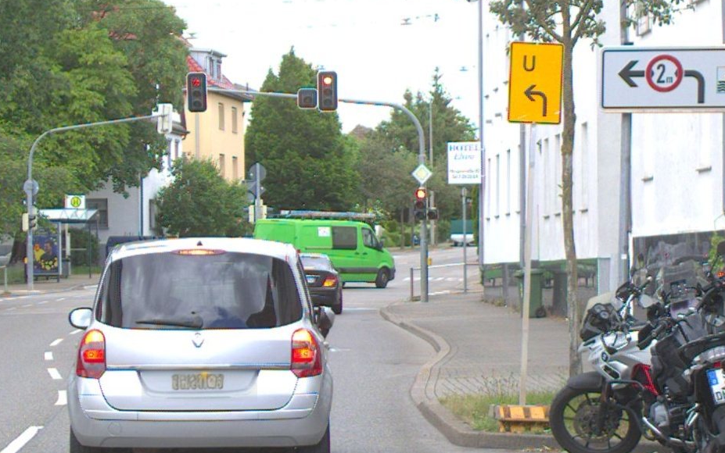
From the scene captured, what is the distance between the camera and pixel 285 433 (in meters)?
16.0

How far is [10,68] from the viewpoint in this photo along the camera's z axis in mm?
72442

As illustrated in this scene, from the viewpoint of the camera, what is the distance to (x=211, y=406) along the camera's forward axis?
52.5 feet

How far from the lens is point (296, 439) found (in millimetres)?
16070

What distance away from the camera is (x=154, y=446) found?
1603 cm

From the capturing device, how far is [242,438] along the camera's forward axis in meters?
16.0

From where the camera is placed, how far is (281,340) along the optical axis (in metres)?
16.2

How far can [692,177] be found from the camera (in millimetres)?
37666

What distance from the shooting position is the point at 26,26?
242ft
